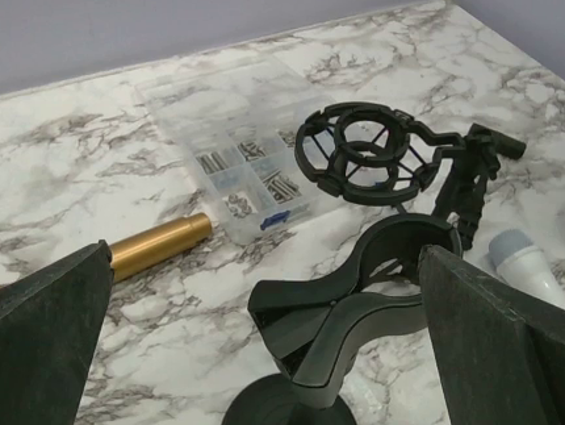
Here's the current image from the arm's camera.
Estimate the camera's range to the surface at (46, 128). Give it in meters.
About 0.585 m.
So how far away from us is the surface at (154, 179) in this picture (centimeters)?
About 55.5 cm.
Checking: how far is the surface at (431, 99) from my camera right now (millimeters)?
About 717 mm.
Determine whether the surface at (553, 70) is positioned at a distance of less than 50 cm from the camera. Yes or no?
No.
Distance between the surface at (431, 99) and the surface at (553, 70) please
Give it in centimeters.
About 28.3 cm.
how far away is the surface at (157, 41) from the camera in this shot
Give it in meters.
About 0.681 m.
